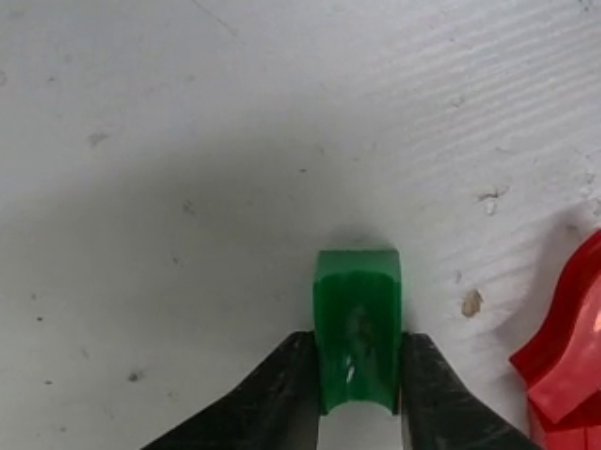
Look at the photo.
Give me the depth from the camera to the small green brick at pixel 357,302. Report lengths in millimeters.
approx. 136mm

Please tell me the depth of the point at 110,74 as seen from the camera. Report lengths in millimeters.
approx. 141mm

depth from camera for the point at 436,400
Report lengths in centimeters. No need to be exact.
approx. 10cm

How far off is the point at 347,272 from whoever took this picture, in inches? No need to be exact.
approx. 5in

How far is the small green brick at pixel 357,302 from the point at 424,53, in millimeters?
approx. 48mm

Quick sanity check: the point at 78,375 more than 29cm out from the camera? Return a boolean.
false

